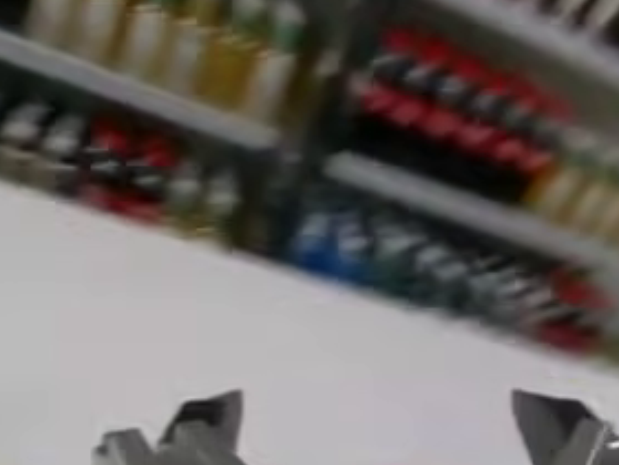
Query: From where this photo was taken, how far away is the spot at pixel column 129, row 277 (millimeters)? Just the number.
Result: 494
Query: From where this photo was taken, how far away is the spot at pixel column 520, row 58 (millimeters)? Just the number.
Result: 1647
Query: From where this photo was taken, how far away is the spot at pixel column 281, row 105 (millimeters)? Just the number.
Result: 1283
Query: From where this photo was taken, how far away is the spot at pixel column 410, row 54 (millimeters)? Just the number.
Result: 1316
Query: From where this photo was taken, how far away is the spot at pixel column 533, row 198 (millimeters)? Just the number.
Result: 1457
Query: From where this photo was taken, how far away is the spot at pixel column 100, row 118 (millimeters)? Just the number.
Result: 1354
